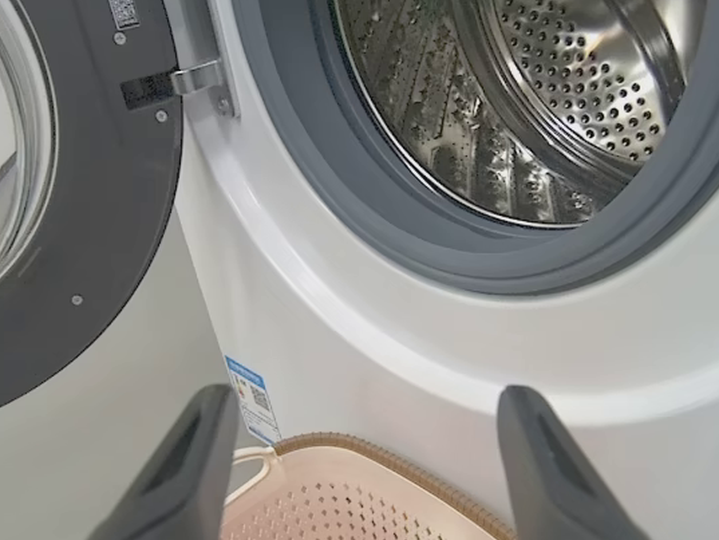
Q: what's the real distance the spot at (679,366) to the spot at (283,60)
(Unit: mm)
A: 297mm or so.
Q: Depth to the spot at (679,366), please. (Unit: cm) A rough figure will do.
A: It's about 31cm away.
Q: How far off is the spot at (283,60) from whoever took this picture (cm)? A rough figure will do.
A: Roughly 43cm.
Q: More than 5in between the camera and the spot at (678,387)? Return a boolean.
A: True
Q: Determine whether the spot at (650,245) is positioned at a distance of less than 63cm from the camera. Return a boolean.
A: True
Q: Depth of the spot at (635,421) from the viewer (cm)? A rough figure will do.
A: Its depth is about 33cm.
